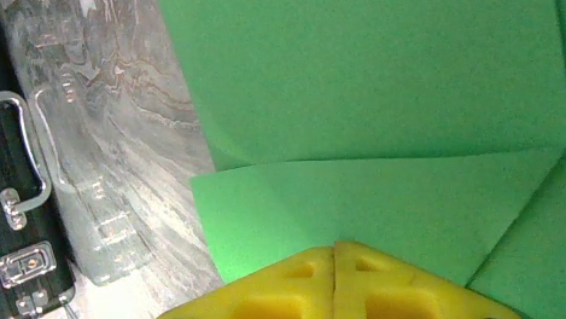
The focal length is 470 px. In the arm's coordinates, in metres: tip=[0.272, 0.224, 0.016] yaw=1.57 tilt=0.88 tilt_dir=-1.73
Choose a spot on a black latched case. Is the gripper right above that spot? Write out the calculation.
Black latched case: pixel (3, 203)
Spot straight below the gripper: (346, 261)
Offset right in the picture ≈ -0.387 m
Offset up in the picture ≈ -0.146 m (as if seen from straight overhead; perspective puts the point's pixel above the landing spot)
Picture right, in the arm's axes = (cos(yaw), sin(yaw)) = (cos(1.57), sin(1.57)) = (0.001, 1.000)
Picture up, in the arm's axes = (-sin(yaw), cos(yaw)) = (-1.000, 0.001)
Move = offset right × picture right + offset up × picture up = -0.387 × (0.001, 1.000) + (-0.146) × (-1.000, 0.001) = (0.146, -0.387) m
Goal = tip + move = (0.272, 0.224) + (0.146, -0.387) = (0.418, -0.163) m
Length of the move = √(0.146² + (-0.387)²) = 0.414 m
Lined up (within 0.02 m)? 0.414 ≥ 0.02, so no
